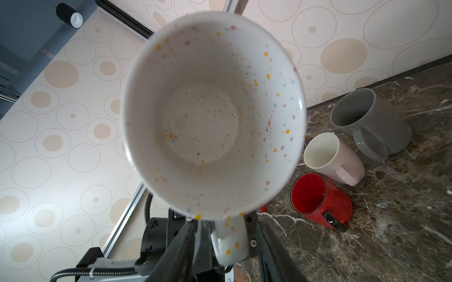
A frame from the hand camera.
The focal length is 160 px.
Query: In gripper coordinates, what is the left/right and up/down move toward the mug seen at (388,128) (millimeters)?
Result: It's 288mm to the right and 20mm down.
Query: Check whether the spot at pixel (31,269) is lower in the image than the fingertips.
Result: Yes.
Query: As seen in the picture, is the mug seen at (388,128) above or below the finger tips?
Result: In the picture, the mug seen at (388,128) is above the finger tips.
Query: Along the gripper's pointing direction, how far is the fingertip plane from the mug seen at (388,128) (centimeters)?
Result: That'd be 19.0cm.
